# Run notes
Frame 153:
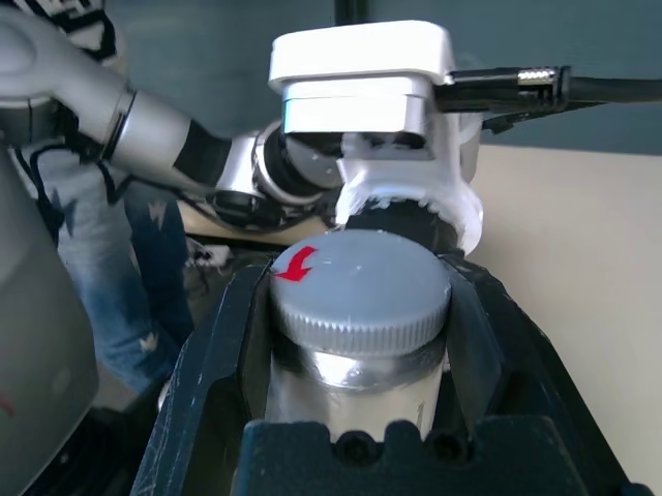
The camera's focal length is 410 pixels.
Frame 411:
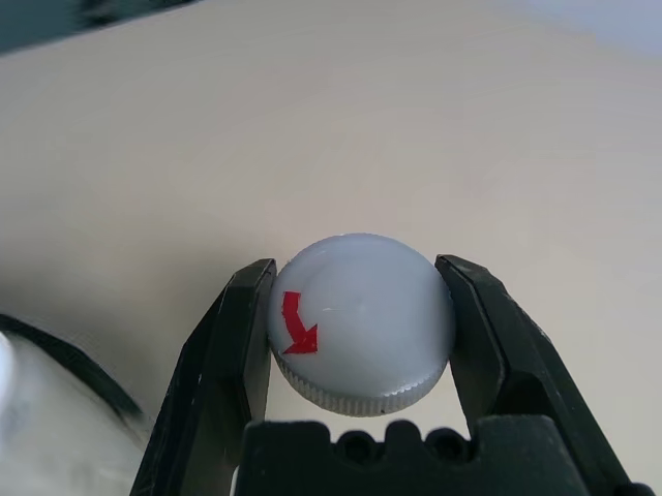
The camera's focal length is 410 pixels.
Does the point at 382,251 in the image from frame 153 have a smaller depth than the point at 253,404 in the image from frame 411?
No.
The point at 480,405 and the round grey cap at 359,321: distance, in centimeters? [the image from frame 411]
Around 3.3 centimeters.
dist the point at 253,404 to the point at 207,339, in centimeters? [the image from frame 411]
Around 1.7 centimeters.
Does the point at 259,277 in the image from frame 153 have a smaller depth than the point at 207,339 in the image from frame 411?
No.
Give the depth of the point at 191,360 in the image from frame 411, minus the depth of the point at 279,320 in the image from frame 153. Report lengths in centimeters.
-2.1 centimeters.
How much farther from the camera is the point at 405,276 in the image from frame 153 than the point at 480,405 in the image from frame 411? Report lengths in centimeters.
2.1 centimeters.
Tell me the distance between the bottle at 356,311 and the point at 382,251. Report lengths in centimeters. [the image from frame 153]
Around 2.7 centimeters.
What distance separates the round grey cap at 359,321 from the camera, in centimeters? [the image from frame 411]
Around 10.1 centimeters.
